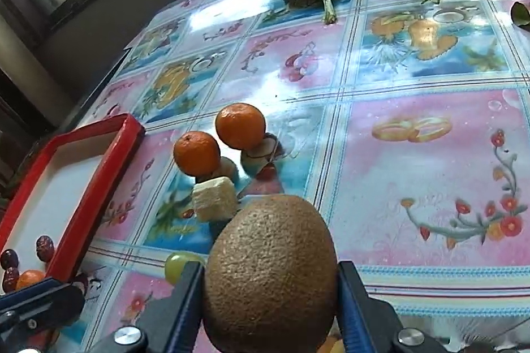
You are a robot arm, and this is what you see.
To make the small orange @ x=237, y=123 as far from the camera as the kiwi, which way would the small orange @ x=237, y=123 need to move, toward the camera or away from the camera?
Toward the camera.

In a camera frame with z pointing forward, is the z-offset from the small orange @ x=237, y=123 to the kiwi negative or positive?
Negative.

